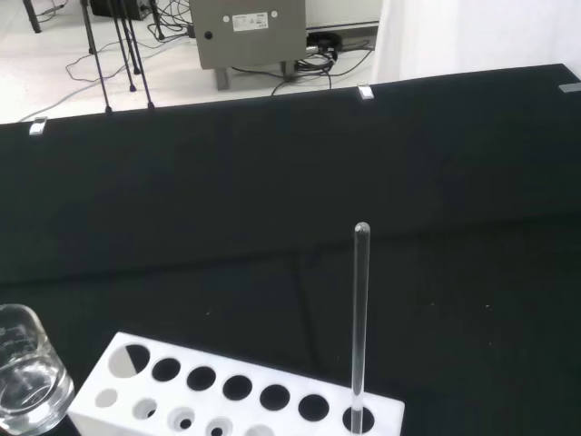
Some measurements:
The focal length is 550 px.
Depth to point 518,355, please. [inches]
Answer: Point 518,355 sits about 20.1 inches away.
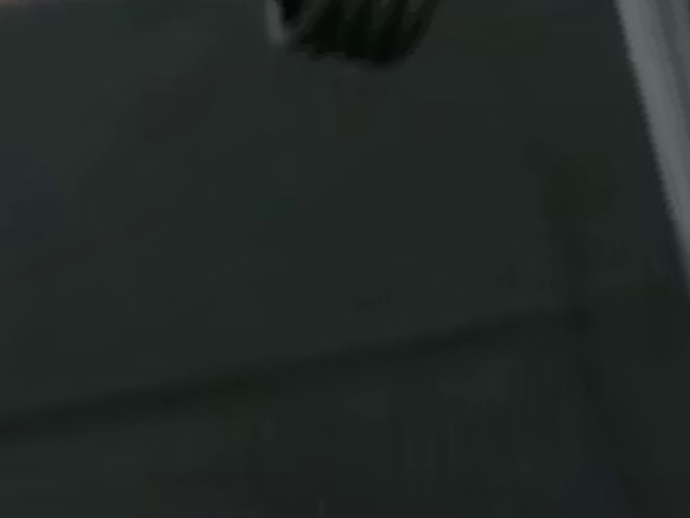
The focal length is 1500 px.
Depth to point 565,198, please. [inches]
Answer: Point 565,198 sits about 23.0 inches away.
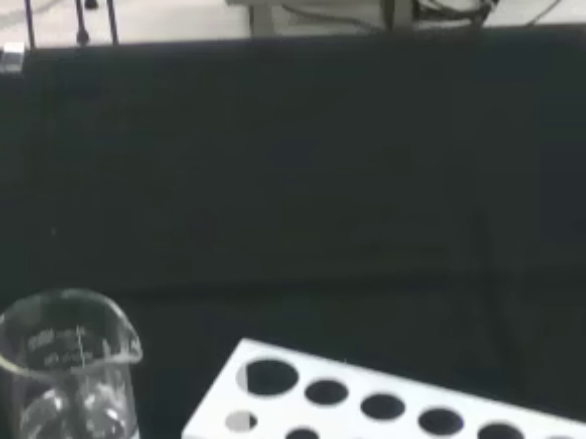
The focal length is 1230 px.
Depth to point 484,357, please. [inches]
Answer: Point 484,357 sits about 28.9 inches away.
